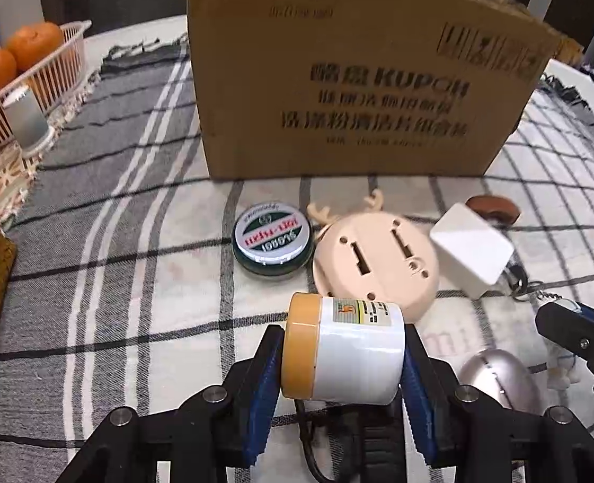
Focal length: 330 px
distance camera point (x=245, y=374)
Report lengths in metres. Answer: 0.091 metres
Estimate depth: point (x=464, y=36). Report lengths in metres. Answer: 0.139 metres
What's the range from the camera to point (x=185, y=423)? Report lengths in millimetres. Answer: 68 millimetres
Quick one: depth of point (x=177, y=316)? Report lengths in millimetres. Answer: 179 millimetres
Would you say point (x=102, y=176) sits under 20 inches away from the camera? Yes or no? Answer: yes
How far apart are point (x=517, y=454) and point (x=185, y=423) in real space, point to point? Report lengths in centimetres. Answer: 8.3 centimetres
